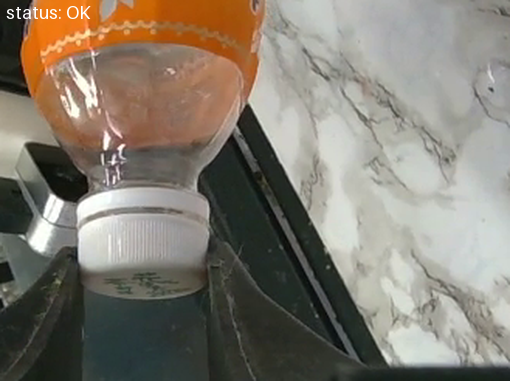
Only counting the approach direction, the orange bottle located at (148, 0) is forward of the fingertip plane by 1.0 inches.
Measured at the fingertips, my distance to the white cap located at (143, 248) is 1.0 inches.
